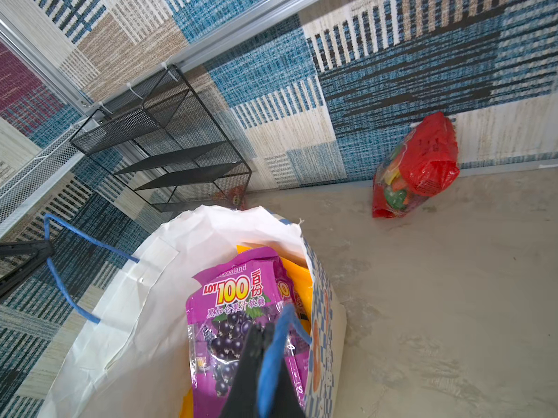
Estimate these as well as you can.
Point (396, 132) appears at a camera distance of four hundred ninety-eight millimetres.
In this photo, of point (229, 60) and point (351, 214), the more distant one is point (351, 214).
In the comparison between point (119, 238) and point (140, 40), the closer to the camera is point (140, 40).
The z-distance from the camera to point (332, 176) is six hundred twenty-five millimetres.
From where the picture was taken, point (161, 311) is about two hundred ninety-seven millimetres away.
